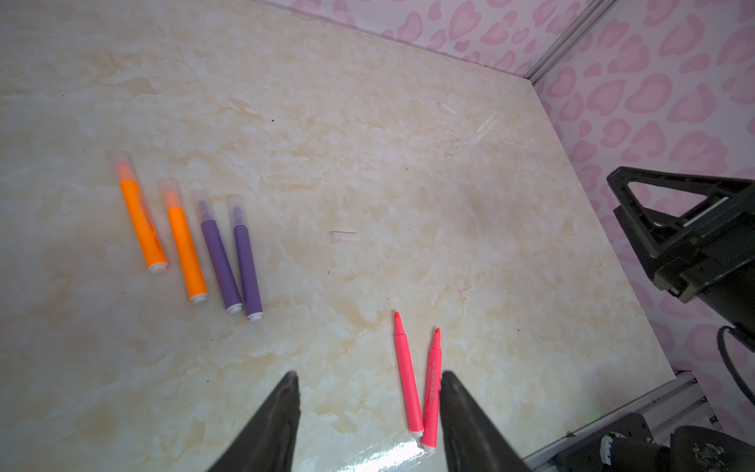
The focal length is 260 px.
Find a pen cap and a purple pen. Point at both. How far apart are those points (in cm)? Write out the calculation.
Pen cap: pixel (234, 199), depth ≈ 31.6 cm
Purple pen: pixel (253, 302), depth ≈ 27.2 cm
Gap across the image ≈ 11.3 cm
Depth gap = 31.6 - 27.2 = 4.4 cm
Total distance = √(gap across the image² + depth gap²) = √(11.3² + 4.4²) = 12.1 cm
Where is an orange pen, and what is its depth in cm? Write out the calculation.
Location: (169, 184)
Edges: (166, 177), (200, 302)
Size in the image = √((200 - 166)² + (302 - 177)²) = 130 px
Real size ≈ 14.3 cm
Depth = focal length · real size / size in the image = 260 · 14.3 / 130 = 28.6 cm
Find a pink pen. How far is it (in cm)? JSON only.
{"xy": [433, 364], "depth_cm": 32.0}
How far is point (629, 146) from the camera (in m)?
0.58
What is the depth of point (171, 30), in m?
0.38
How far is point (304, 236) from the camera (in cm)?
33.2
